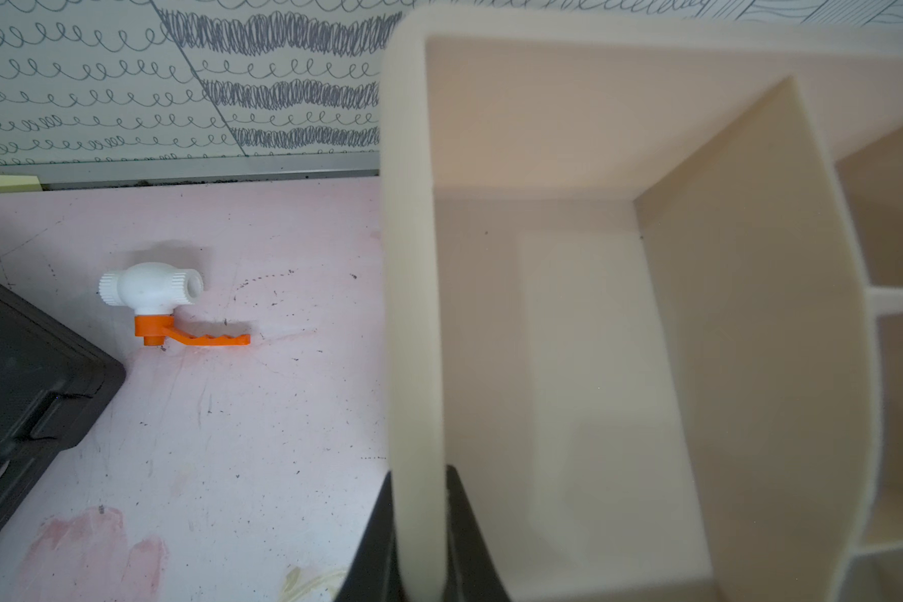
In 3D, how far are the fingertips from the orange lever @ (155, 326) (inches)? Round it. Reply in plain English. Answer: The gap from the gripper tips to the orange lever @ (155, 326) is around 12 in.
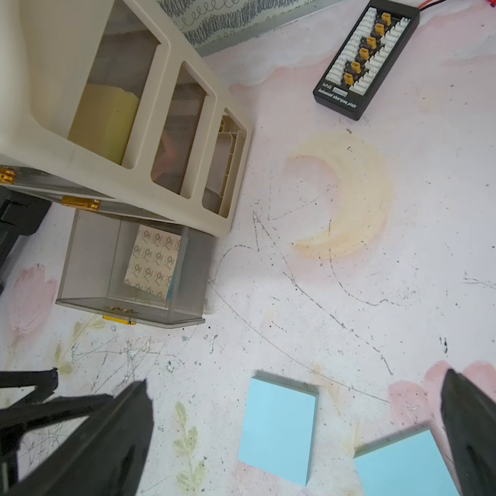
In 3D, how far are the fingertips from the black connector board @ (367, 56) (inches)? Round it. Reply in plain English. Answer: The gap from the gripper tips to the black connector board @ (367, 56) is around 15 in.
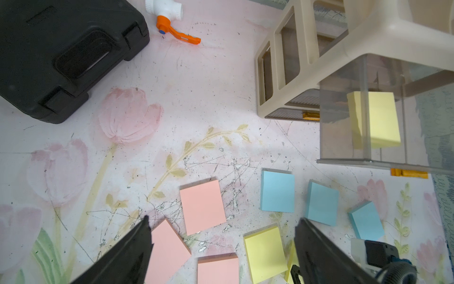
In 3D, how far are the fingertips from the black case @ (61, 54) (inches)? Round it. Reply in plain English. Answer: The gap from the gripper tips to the black case @ (61, 54) is around 13 in.
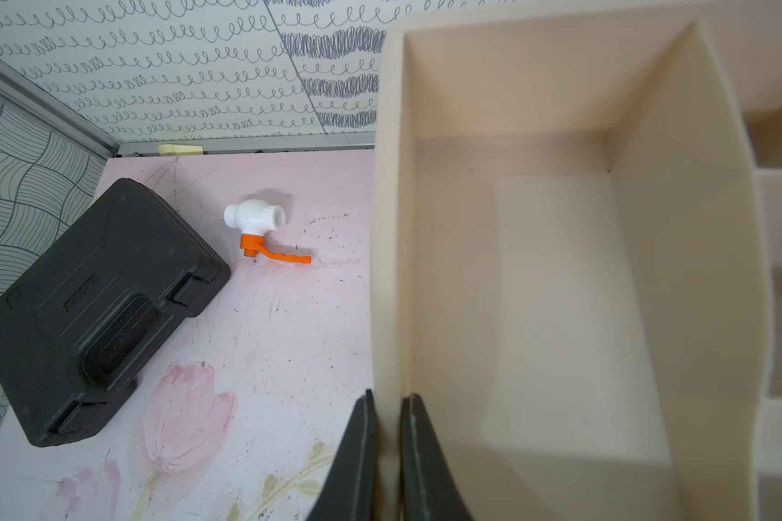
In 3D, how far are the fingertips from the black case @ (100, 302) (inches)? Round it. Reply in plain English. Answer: The gap from the gripper tips to the black case @ (100, 302) is around 16 in.
